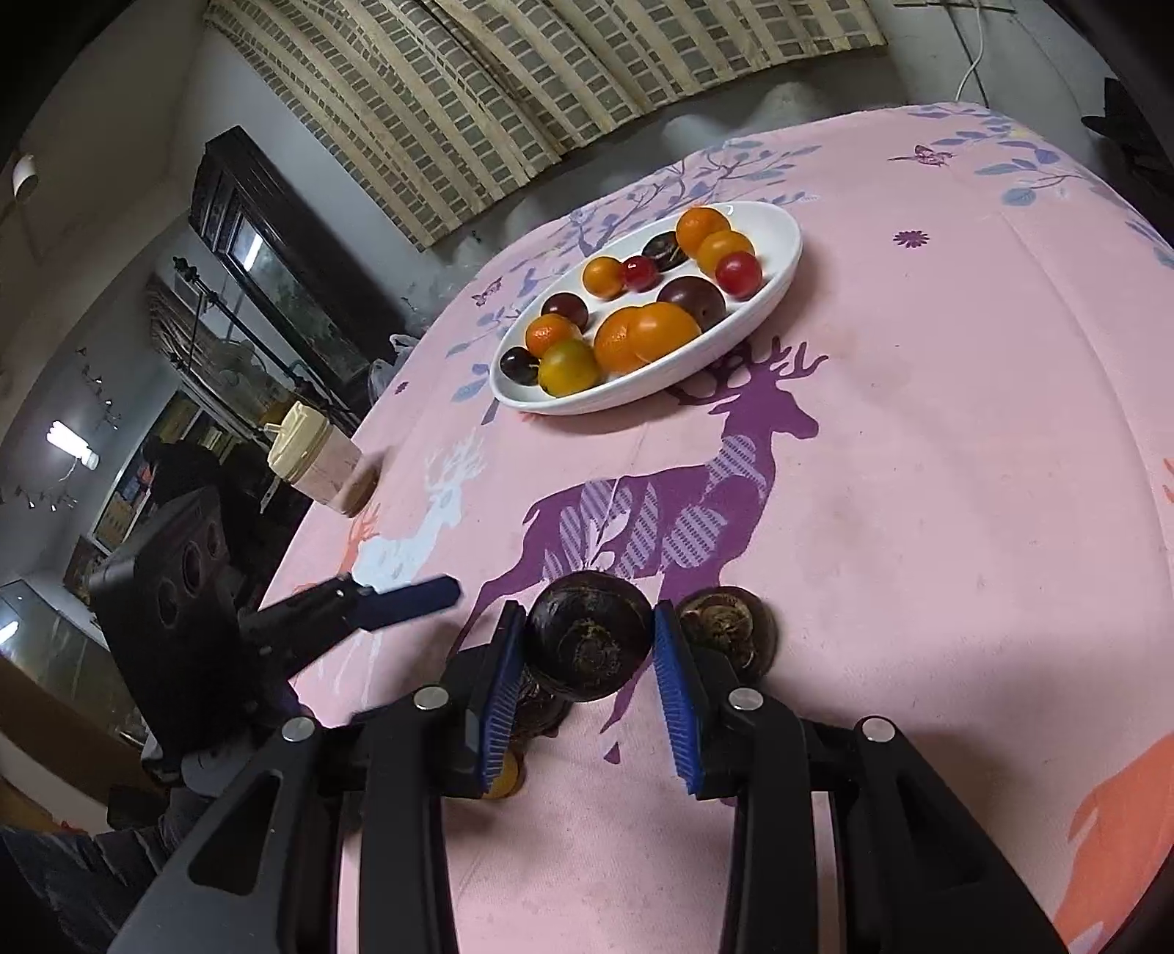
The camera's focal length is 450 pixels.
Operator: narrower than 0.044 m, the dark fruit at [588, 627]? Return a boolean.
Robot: True
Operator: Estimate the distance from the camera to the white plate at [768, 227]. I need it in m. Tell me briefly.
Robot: It's about 0.268 m away.
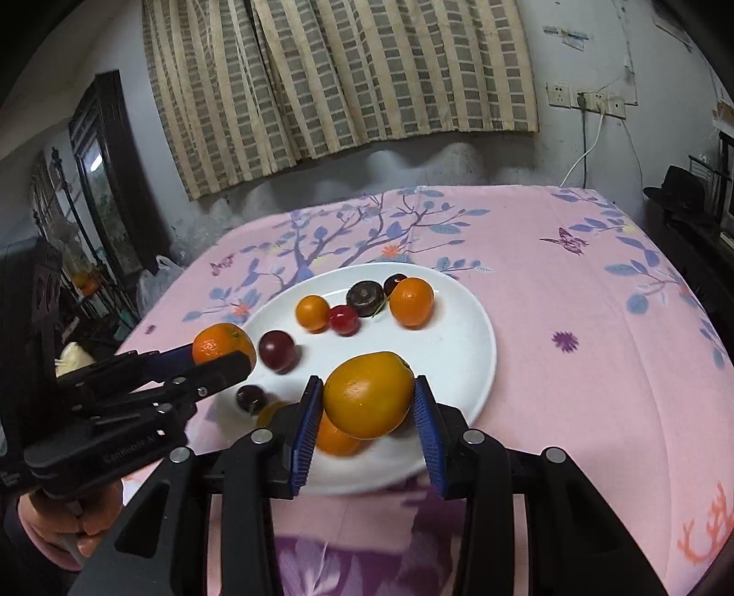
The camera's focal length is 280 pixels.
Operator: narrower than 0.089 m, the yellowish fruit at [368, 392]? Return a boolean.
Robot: True
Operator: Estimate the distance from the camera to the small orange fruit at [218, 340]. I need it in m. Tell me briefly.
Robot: It's about 0.155 m away.
